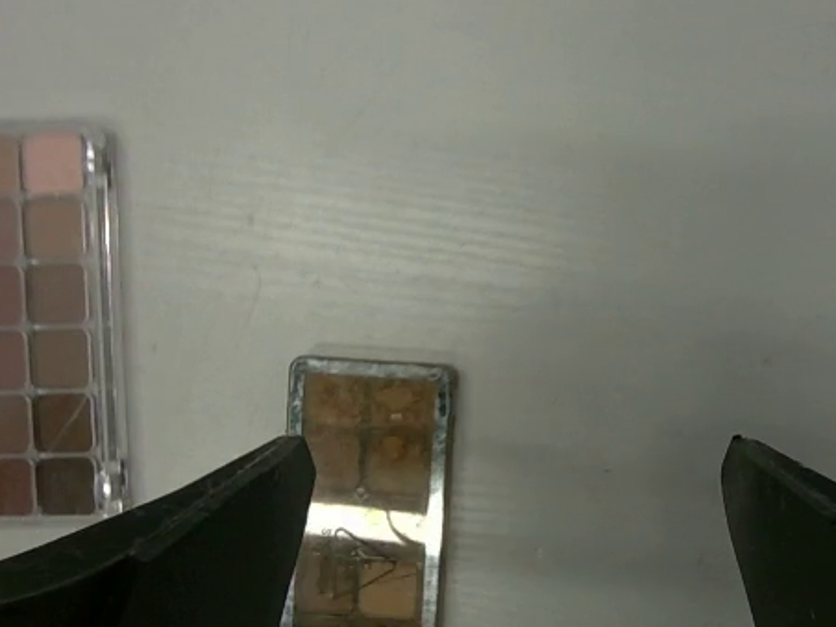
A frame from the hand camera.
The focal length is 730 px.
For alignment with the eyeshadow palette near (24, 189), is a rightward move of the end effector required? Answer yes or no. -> no
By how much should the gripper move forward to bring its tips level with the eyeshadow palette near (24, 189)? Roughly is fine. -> Still 0.11m.
